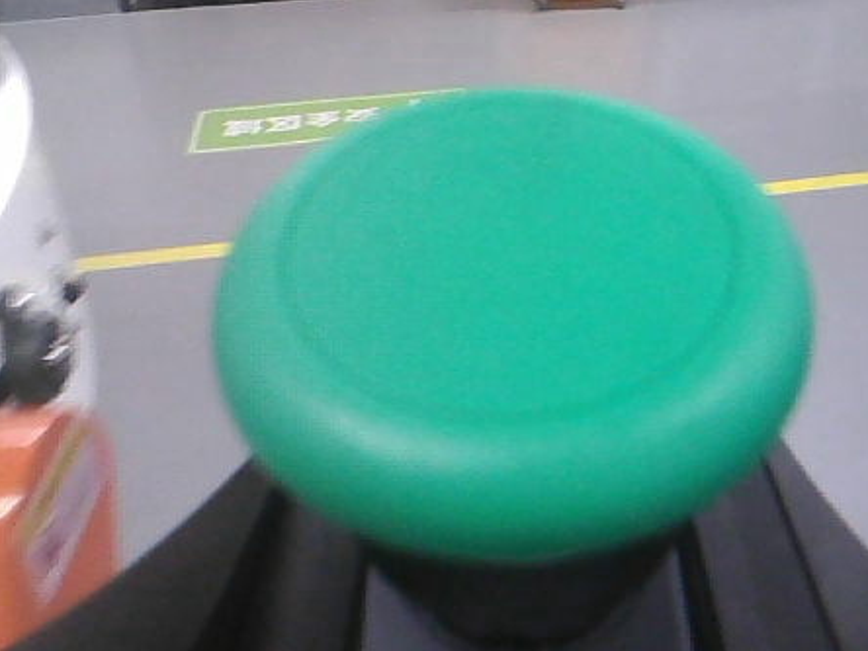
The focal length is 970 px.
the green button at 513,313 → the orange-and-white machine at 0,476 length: 50.6 cm.
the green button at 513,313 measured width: 4.5 cm.
